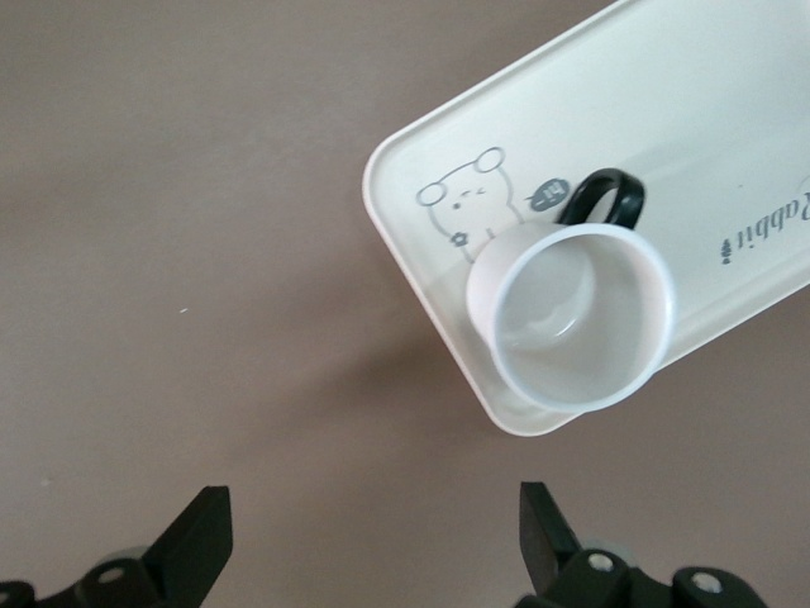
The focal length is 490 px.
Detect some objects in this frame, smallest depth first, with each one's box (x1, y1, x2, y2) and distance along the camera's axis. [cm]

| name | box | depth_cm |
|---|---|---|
| white tray | [363, 0, 810, 436] | 30.4 |
| white mug | [467, 168, 676, 414] | 32.8 |

